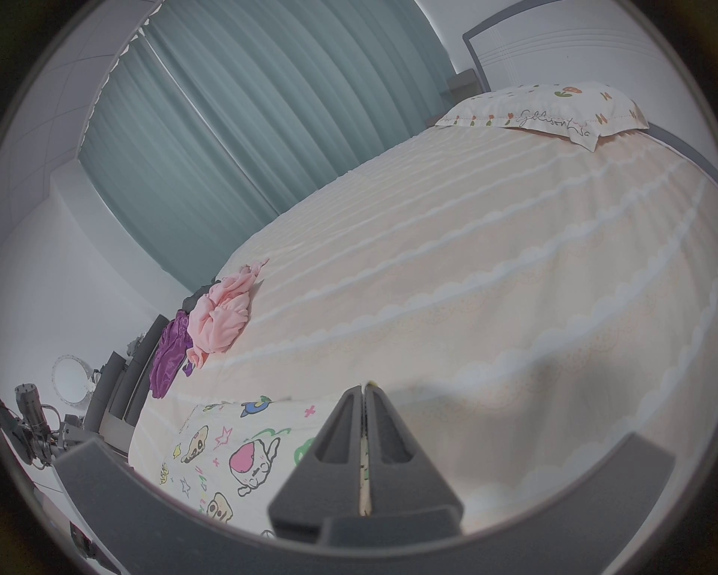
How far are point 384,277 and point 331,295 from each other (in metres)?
0.078

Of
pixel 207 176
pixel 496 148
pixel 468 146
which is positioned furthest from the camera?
pixel 207 176

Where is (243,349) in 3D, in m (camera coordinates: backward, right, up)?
(-0.286, -0.192, -0.103)

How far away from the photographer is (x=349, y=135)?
110.1cm

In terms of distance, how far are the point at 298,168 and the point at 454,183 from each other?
4.306 ft

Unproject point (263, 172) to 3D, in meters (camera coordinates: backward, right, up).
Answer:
(-1.223, -0.713, 0.861)

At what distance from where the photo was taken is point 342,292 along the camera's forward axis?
246 millimetres

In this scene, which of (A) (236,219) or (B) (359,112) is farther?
(A) (236,219)

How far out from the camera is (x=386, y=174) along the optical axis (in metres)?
0.536

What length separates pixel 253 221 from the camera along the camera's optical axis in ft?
4.844

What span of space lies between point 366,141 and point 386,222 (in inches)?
47.74

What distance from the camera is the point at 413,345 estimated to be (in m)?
0.150

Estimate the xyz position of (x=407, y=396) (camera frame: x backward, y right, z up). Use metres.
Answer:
(-0.125, 0.035, -0.077)

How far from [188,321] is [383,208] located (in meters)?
0.649

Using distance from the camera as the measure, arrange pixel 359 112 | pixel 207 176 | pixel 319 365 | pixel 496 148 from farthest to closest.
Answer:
1. pixel 207 176
2. pixel 359 112
3. pixel 496 148
4. pixel 319 365

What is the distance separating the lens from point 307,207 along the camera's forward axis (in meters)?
0.838

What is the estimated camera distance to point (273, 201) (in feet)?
4.549

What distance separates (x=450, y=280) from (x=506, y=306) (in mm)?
57

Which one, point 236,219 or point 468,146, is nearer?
point 468,146

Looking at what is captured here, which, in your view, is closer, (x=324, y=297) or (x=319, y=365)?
(x=319, y=365)

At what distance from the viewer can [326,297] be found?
25.8cm

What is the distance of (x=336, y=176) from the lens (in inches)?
50.84

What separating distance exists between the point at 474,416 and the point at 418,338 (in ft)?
0.236
